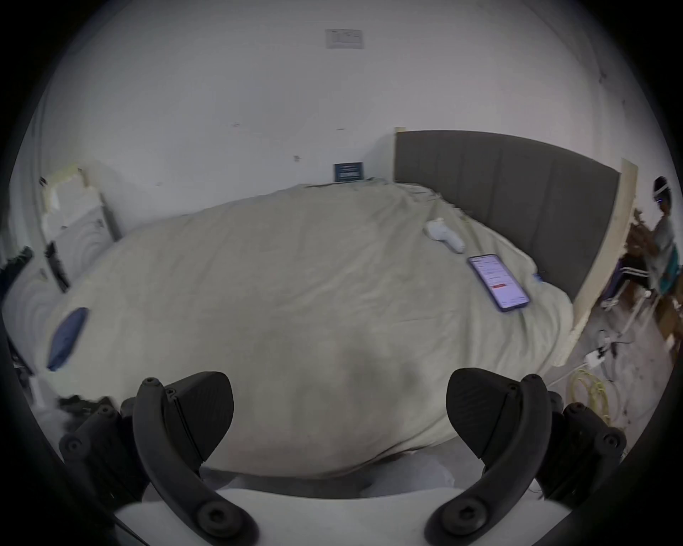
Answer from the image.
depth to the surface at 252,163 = 1015 millimeters
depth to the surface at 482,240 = 436 millimeters
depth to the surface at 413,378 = 225 millimeters
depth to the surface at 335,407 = 204 millimeters
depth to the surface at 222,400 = 70 millimeters
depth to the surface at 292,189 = 1051 millimeters
